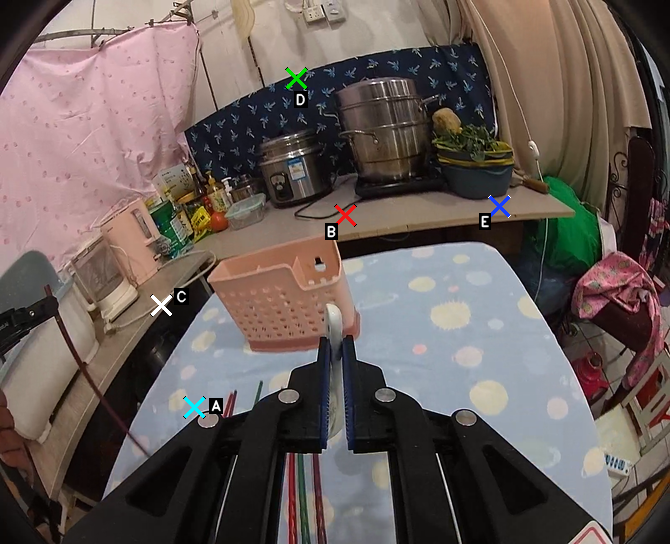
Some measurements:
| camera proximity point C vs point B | point C |
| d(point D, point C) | 101 cm |
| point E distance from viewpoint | 57 cm |
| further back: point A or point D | point D |
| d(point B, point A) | 60 cm |
